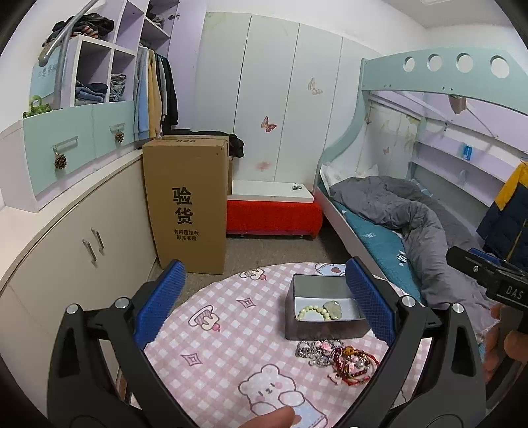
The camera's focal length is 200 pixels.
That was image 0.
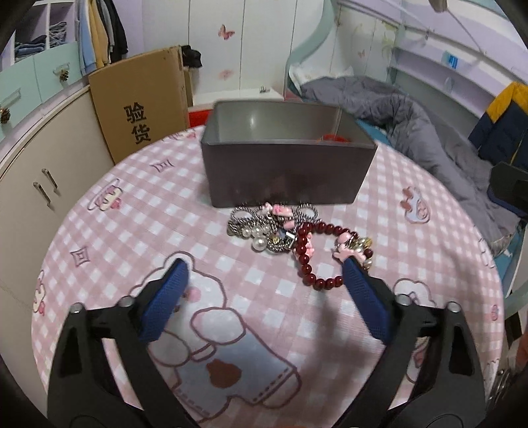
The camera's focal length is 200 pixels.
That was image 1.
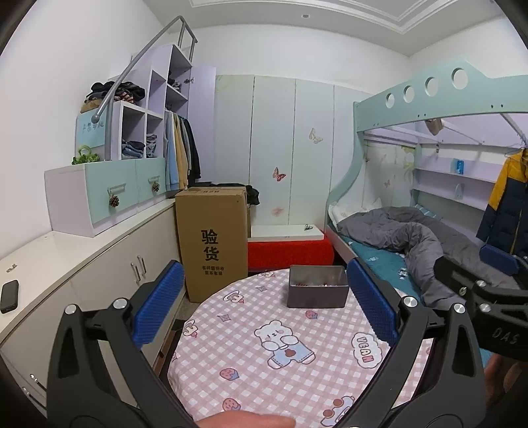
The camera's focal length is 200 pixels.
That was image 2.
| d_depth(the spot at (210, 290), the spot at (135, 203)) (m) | 0.42 |
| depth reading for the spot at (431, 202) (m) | 1.74 |
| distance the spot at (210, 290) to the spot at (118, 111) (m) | 1.27 |
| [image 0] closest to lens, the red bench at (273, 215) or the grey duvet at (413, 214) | grey duvet |
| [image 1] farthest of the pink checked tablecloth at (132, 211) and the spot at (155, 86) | spot at (155, 86) |
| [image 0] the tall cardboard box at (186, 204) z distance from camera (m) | 1.03 |
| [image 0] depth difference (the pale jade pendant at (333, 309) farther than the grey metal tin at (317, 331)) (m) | 0.07 |
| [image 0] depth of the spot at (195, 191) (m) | 1.01 |
